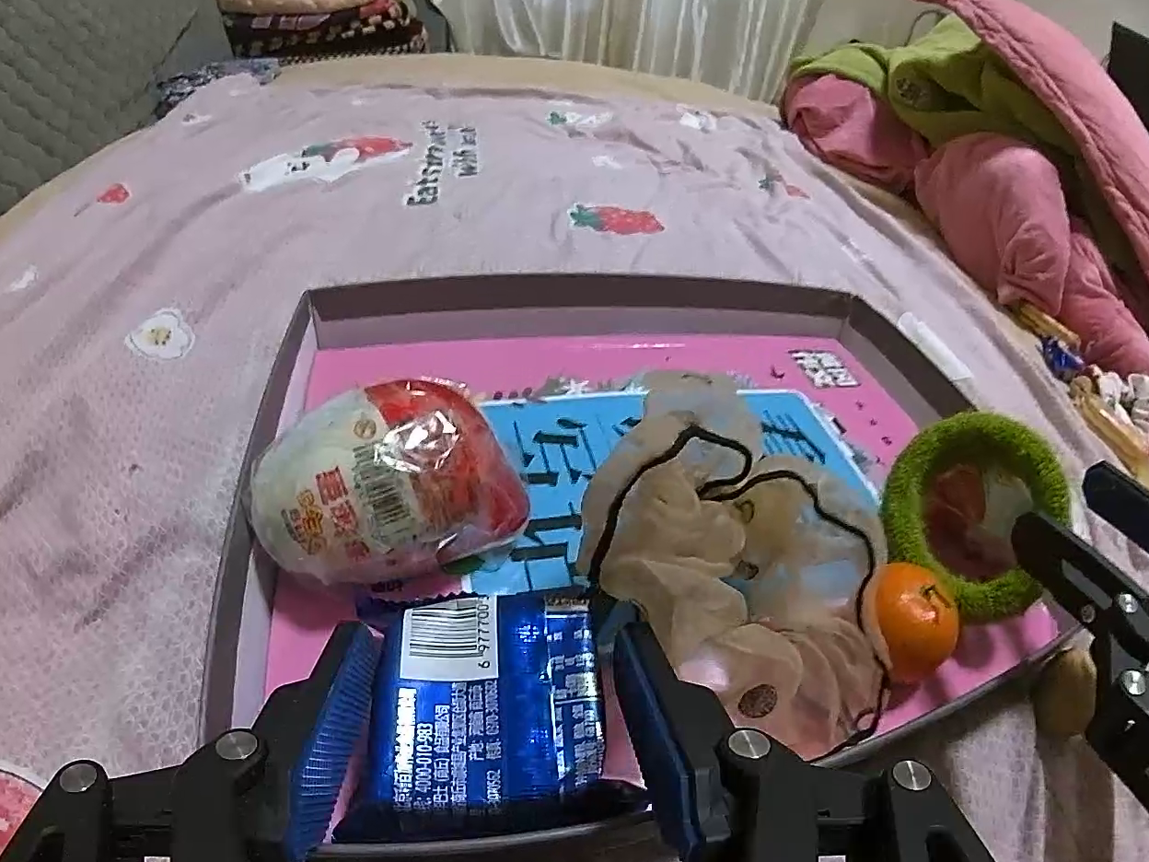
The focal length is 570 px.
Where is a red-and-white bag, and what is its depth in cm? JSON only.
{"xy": [385, 487], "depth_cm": 13.6}
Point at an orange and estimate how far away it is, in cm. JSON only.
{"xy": [914, 620], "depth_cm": 12.3}
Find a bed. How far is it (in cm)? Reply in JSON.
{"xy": [49, 372], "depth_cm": 21.3}
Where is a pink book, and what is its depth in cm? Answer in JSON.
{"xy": [701, 357], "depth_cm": 25.7}
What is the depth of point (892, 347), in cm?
25.0
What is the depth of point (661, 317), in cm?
26.9
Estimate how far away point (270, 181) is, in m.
0.39
